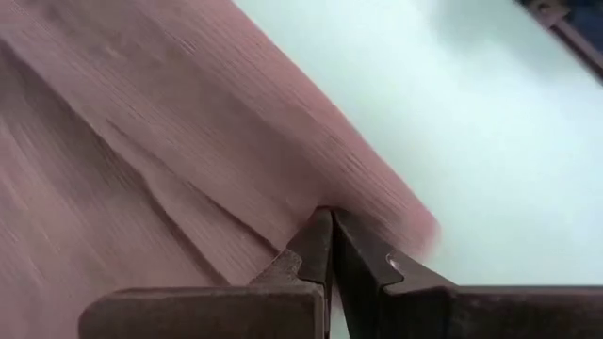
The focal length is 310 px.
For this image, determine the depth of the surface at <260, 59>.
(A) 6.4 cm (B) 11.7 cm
B

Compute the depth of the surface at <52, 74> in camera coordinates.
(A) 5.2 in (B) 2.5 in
A

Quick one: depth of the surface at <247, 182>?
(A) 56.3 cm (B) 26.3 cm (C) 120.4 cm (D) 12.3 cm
D

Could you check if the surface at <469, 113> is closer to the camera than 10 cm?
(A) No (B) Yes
A

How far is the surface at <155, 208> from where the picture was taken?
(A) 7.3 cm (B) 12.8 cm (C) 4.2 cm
B

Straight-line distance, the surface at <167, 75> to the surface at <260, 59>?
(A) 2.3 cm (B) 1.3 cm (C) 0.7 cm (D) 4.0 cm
D

